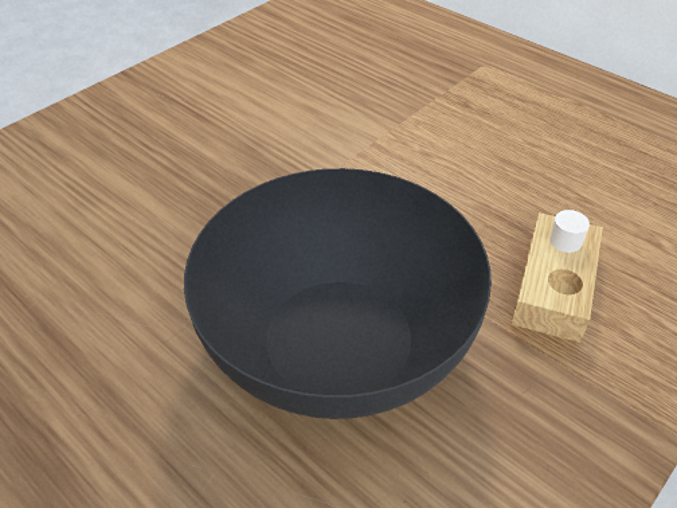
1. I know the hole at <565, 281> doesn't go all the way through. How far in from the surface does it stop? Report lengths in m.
0.018
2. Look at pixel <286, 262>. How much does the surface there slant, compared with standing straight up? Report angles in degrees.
44
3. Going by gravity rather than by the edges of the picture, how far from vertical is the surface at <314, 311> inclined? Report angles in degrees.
90
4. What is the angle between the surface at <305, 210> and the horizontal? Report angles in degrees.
67
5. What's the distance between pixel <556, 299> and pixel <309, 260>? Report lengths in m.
0.226
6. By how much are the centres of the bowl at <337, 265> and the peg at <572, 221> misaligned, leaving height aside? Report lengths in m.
0.231
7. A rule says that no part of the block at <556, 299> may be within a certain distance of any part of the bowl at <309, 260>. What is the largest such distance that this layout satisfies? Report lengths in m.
0.050
